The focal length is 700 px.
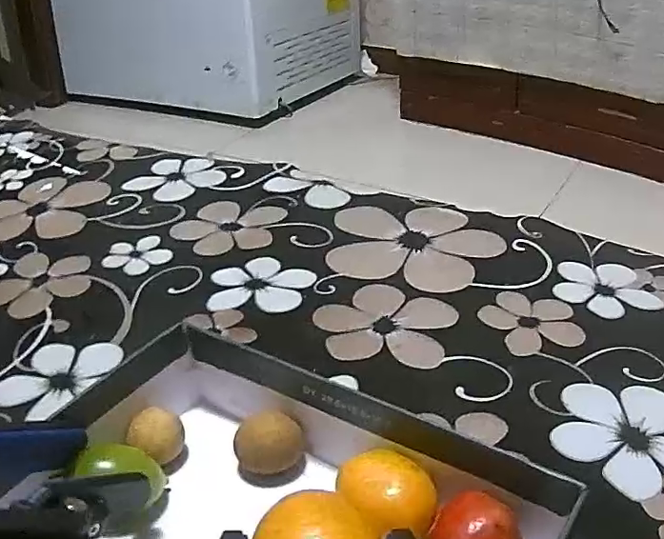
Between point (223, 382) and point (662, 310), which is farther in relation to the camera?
point (662, 310)

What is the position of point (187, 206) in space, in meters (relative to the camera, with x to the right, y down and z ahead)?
(-0.098, -0.044, 0.476)

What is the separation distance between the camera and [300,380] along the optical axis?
26.2cm

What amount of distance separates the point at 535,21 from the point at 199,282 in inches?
55.38

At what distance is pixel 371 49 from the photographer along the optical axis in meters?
2.236

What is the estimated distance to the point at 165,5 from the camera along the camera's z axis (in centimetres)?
182.2

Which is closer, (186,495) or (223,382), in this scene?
(186,495)

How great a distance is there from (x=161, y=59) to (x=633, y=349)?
183.6cm

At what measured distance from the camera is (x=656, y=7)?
4.459 ft

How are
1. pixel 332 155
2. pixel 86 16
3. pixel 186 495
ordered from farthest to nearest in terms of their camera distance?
pixel 86 16, pixel 332 155, pixel 186 495

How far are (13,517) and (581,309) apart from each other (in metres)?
0.297

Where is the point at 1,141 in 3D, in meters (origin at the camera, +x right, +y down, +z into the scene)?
(-0.314, -0.132, 0.624)

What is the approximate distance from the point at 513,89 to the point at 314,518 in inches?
66.27

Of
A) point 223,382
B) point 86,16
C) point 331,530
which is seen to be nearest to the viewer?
point 331,530

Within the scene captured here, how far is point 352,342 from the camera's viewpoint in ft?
1.124

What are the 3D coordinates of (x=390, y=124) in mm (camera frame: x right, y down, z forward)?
(155, -391, 1870)

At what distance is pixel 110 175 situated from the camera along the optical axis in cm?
52.8

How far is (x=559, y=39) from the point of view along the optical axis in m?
1.533

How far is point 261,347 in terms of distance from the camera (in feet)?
1.127

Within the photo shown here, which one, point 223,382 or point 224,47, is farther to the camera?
point 224,47

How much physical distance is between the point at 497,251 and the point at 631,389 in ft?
0.424

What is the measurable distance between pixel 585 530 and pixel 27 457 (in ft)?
0.664

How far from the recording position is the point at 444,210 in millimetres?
456
